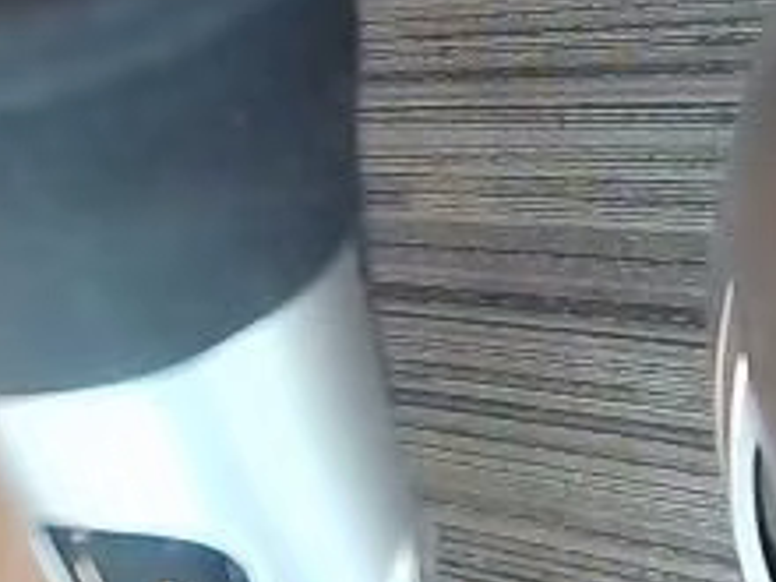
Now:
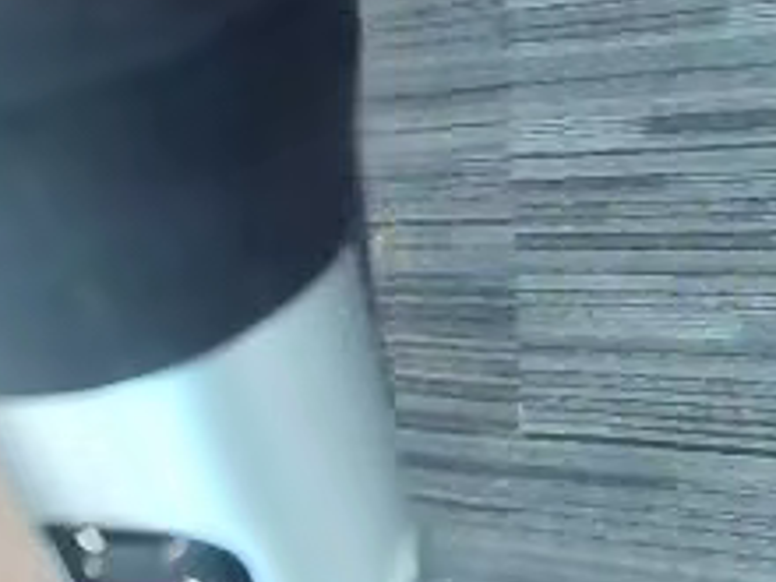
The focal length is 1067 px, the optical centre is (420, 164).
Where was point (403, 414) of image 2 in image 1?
hidden
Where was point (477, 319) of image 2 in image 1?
hidden
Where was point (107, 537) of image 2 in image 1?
on the gripper
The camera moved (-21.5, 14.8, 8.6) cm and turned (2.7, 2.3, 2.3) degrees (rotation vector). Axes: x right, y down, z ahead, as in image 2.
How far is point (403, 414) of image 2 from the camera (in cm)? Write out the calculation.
In image 1: hidden, so can't triangulate
Depth ≈ 73.1 cm
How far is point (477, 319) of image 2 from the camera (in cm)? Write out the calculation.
In image 1: hidden, so can't triangulate
Depth ≈ 70.5 cm
